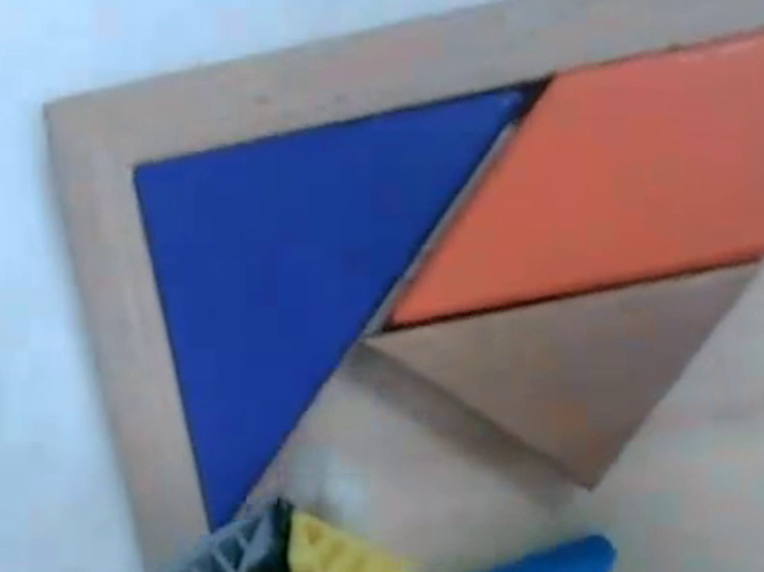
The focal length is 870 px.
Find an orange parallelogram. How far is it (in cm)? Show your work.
Pixel: (687, 148)
Opposite edges: (653, 55), (697, 269)
Size in pixels = √((697 - 653)² + (269 - 55)²) = 218 px
Real size ≈ 2.5 cm
Depth = focal length × real size / size in pixels = 870 × 2.5 / 218 = 10.0 cm
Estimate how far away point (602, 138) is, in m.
0.101
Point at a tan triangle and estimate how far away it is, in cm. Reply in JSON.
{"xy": [574, 369], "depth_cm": 10.8}
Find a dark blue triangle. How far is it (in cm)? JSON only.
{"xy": [280, 272], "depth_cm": 10.7}
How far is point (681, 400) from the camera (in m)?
0.113
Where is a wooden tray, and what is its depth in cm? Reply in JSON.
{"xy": [103, 342], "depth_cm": 11.3}
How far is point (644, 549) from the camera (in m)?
0.117
